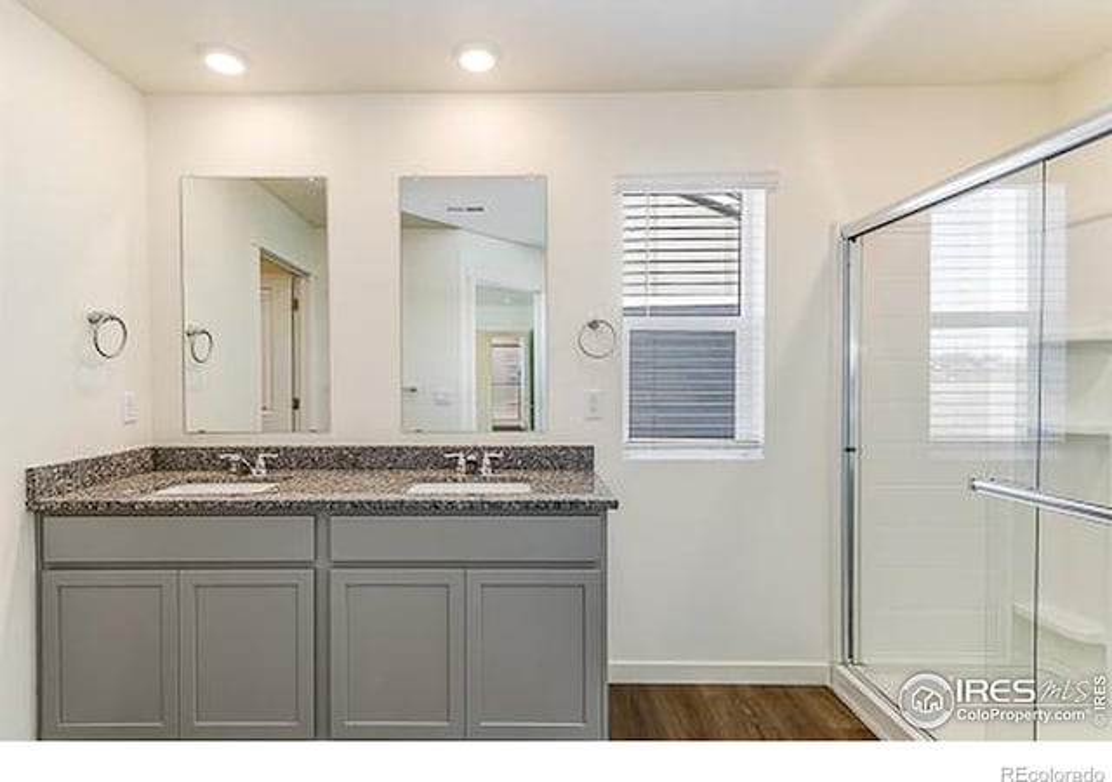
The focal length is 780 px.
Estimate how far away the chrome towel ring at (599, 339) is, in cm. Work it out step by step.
Edge pixels: (575, 339), (617, 339)
Real span ~ 17.1 cm
Span in pixels = 617 - 575 = 42 px
Depth = focal length * real span / span in pixels = 780 * 17.1 / 42 = 317.6 cm
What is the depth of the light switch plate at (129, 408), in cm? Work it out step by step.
Edge pixels: (129, 390), (130, 425)
Real span ~ 13.1 cm
Span in pixels = sqrt((130 - 129)**2 + (425 - 390)**2) = 35 px
Depth = focal length * real span / span in pixels = 780 * 13.1 / 35 = 291.9 cm
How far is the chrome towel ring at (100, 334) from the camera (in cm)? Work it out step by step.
Edge pixels: (107, 311), (107, 360)
Real span ~ 17.4 cm
Span in pixels = 360 - 311 = 49 px
Depth = focal length * real span / span in pixels = 780 * 17.4 / 49 = 277.0 cm
